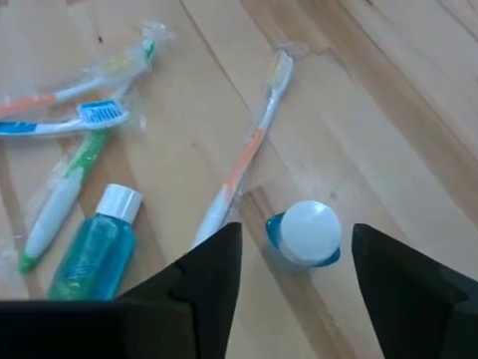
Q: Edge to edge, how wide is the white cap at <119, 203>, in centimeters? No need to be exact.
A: 2 centimeters
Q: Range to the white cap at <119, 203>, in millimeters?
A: 195 millimeters
